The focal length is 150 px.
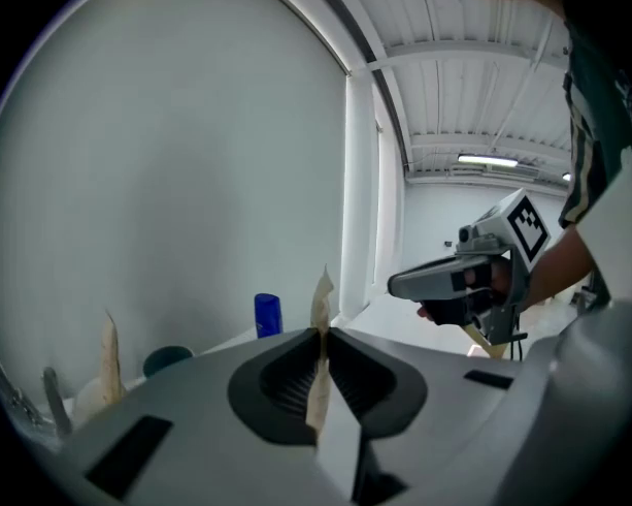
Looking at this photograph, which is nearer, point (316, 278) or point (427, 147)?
point (316, 278)

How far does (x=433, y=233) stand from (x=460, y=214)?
2.666 feet

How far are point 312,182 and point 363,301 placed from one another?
82.1cm

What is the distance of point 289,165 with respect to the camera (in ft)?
1.877

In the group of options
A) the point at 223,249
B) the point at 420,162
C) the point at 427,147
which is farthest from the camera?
the point at 420,162

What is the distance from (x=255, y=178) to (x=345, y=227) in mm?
719

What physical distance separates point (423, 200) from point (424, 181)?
1.512 feet

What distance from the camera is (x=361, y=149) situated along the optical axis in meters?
0.937

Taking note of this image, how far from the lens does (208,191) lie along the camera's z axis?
340 millimetres

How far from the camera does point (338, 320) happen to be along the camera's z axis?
41.68 inches

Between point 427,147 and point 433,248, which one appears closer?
point 427,147

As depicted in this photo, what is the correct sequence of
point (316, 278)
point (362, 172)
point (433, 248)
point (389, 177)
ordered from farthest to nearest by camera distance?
point (433, 248) → point (389, 177) → point (362, 172) → point (316, 278)

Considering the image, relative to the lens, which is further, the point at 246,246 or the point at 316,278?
the point at 316,278

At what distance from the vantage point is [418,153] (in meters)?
2.403

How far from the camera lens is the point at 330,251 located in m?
0.924

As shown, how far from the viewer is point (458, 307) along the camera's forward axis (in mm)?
141

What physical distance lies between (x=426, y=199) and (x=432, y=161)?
890 mm

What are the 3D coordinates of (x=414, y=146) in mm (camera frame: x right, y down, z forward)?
(1638, -1796, 2033)

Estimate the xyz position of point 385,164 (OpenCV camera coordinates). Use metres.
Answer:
(0.859, -1.111, 1.703)

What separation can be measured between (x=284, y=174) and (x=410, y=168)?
3579mm

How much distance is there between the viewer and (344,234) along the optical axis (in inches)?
41.51

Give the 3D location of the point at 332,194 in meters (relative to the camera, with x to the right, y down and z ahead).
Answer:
(0.096, -0.345, 0.885)

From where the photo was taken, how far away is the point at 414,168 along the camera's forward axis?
307.4 centimetres
